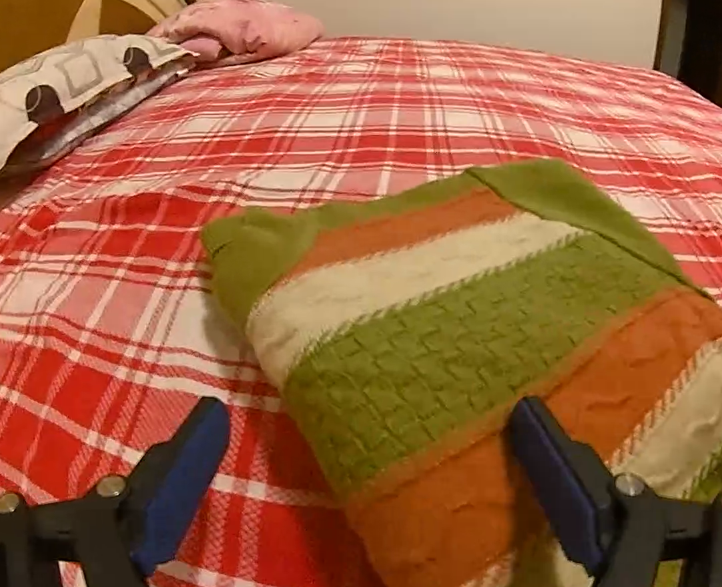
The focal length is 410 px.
> Need depth of the surface at (645, 55) from the camera. Reply in plain English.
I'd estimate 167.8 centimeters.
> whats closer to the camera the surface at (409, 48) or the surface at (412, 534)
Reply in plain English.
The surface at (412, 534) is closer to the camera.
> Say the depth of the surface at (673, 179). Reply in plain English.
It's roughly 35.7 centimeters from the lens.
> what is distance of the surface at (483, 92) to the camera
Reply in plain English.
Somewhere near 55.2 centimeters.
